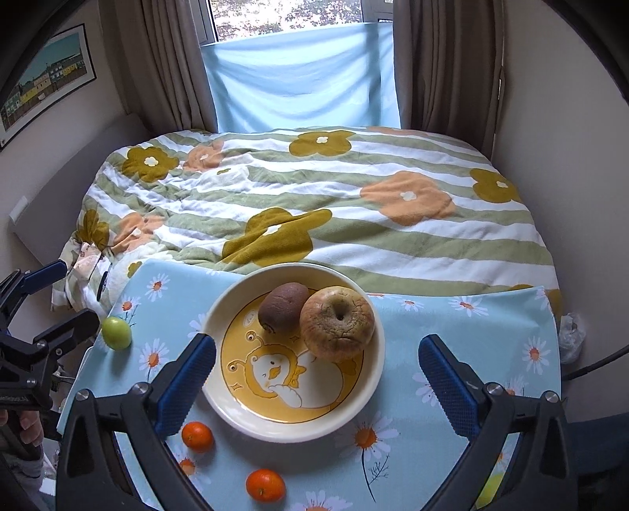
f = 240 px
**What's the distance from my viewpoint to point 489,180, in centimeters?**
Somewhere near 69.0 cm.

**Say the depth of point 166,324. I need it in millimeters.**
I'd say 298 mm.

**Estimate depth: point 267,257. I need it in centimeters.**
Estimated at 58.6 cm.

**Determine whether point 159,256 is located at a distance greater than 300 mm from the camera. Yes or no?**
yes

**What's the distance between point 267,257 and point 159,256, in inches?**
About 15.4 in, straight-line.

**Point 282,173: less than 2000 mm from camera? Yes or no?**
yes

